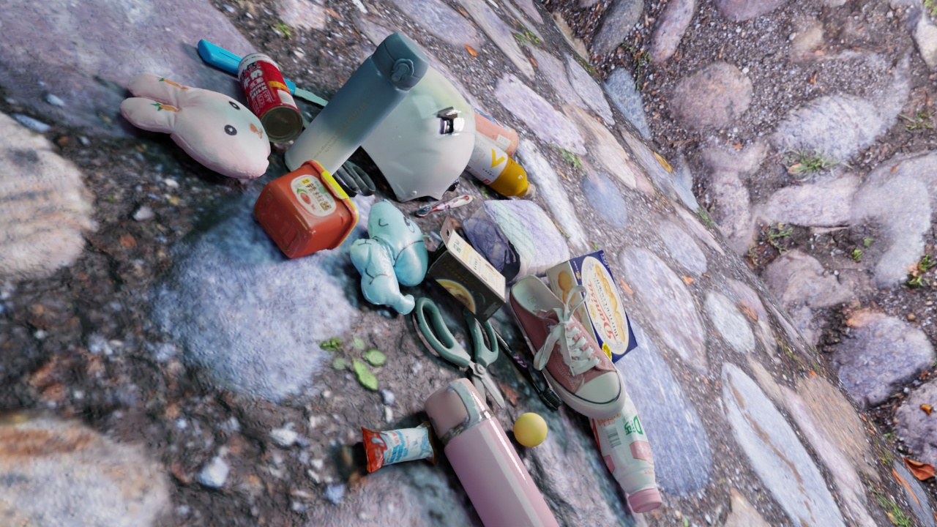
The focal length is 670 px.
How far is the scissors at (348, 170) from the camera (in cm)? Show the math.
Edge pixels: (301, 114), (371, 195)
Physical span across the line of sight ≈ 14.8 cm
Span in the image = √((371 − 301)² + (195 − 114)²) = 107 px
Depth = focal length × physical span ÷ span in the image = 670 × 14.8 ÷ 107 = 92.7 cm
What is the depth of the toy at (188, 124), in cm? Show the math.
Edge pixels: (129, 82), (268, 162)
Physical span across the line of sight ≈ 17.5 cm
Span in the image = √((268 − 129)² + (162 − 82)²) = 160 px
Depth = focal length × physical span ÷ span in the image = 670 × 17.5 ÷ 160 = 73.3 cm
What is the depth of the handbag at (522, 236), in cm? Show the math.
Edge pixels: (482, 201), (545, 272)
Physical span across the line of sight ≈ 15.2 cm
Span in the image = √((545 − 482)² + (272 − 201)²) = 95 px
Depth = focal length × physical span ÷ span in the image = 670 × 15.2 ÷ 95 = 107.2 cm
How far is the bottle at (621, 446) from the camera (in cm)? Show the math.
Edge pixels: (613, 416), (649, 511)
Physical span across the line of sight ≈ 14.0 cm
Span in the image = √((649 − 613)² + (511 − 416)²) = 102 px
Depth = focal length × physical span ÷ span in the image = 670 × 14.0 ÷ 102 = 92.0 cm
